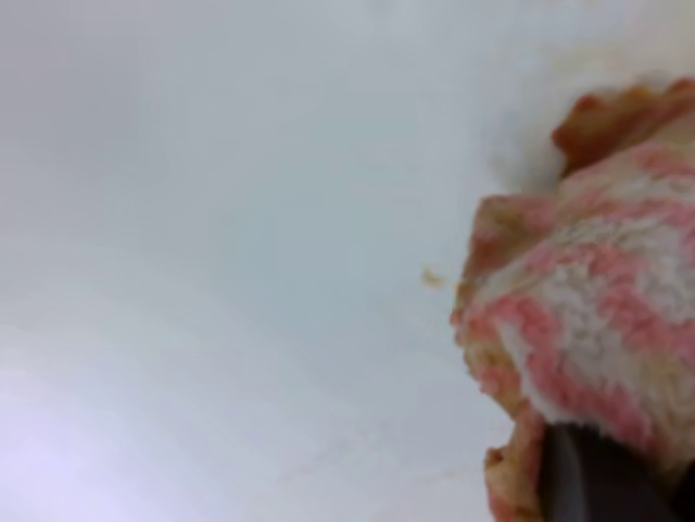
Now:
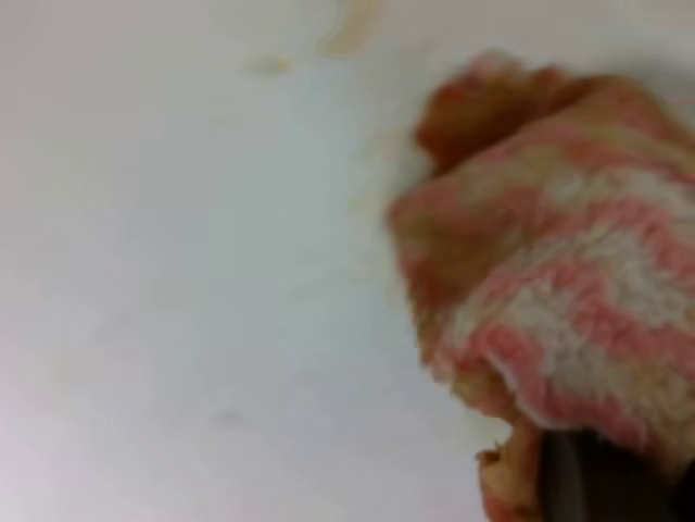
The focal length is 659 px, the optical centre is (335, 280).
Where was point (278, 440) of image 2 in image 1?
out of view
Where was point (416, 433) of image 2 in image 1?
out of view
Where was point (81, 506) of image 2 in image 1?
out of view
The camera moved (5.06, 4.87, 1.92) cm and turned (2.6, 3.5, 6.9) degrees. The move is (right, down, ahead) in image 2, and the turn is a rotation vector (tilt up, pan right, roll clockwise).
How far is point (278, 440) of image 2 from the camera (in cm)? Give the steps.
Match in image 1: out of view, so can't triangulate
Depth ≈ 17.7 cm
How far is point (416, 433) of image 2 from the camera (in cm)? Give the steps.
Match in image 1: out of view, so can't triangulate
Depth ≈ 17.6 cm
